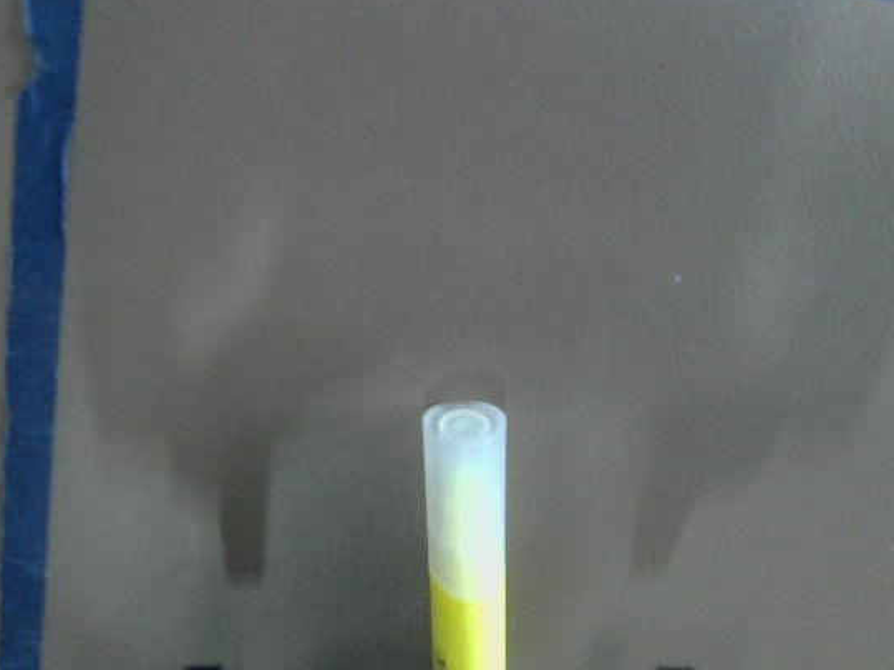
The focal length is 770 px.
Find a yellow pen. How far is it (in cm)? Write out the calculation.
Pixel: (465, 433)
Edges: (428, 535), (505, 535)
Apparent span = 505 - 428 = 77 px
True span ~ 1.5 cm
Distance from the camera = focal length * true span / apparent span = 770 * 1.5 / 77 = 15.0 cm
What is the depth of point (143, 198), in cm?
13.8
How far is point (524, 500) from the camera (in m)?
0.16
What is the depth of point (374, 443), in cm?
15.6
